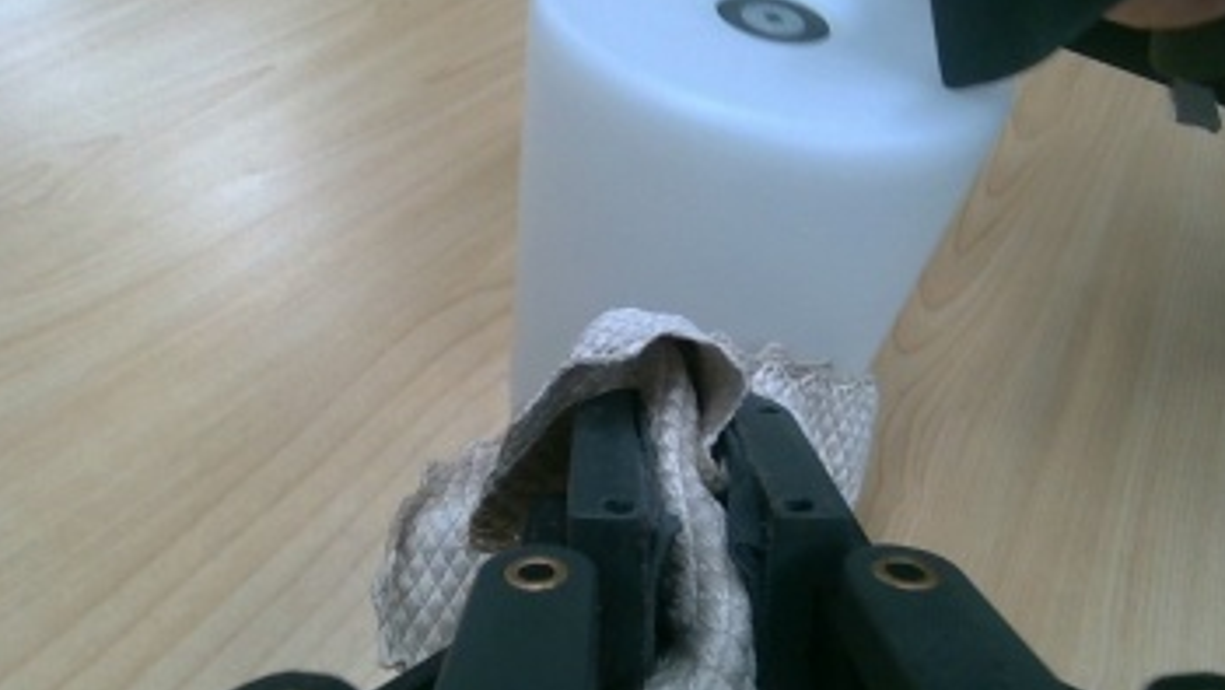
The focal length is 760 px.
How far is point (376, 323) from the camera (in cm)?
23.5
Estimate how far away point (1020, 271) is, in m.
0.291
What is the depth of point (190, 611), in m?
0.174
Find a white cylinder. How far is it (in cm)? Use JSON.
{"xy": [754, 148], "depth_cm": 10.5}
